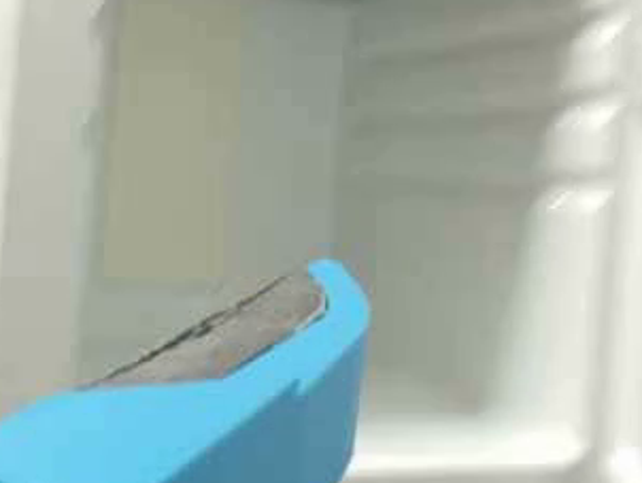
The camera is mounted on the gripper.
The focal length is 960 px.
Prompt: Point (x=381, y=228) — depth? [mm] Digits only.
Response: 667

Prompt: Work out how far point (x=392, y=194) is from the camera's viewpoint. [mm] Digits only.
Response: 657

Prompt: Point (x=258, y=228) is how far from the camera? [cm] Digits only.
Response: 69.6

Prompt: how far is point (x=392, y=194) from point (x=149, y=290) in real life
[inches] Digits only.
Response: 7.2

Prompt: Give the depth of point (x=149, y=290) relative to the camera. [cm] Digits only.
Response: 67.2

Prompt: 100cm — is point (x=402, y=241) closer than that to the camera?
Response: Yes.

